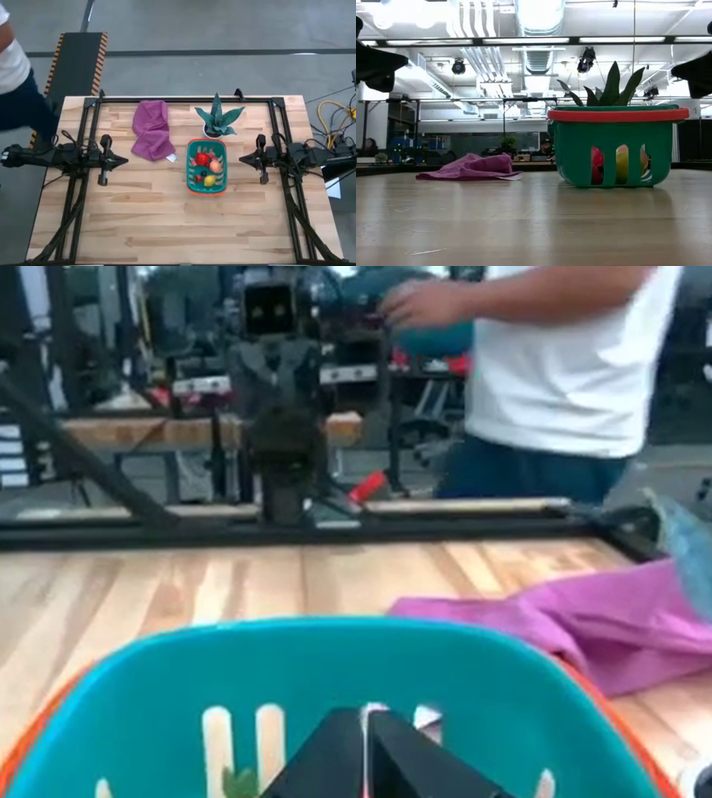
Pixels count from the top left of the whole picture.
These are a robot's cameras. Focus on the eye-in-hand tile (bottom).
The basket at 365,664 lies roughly 207 millimetres from the fingertips.
